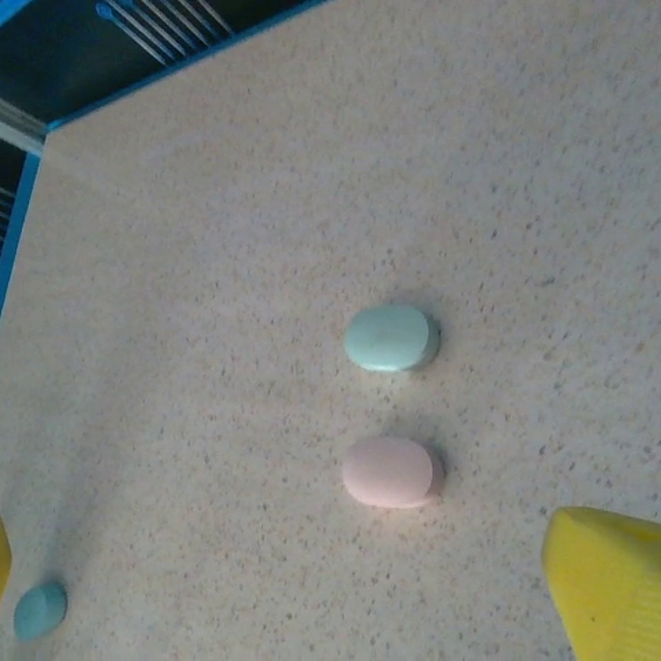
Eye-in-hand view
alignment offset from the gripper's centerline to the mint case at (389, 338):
0.074 m to the right and 0.079 m down
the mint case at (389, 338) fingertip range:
0.259 m
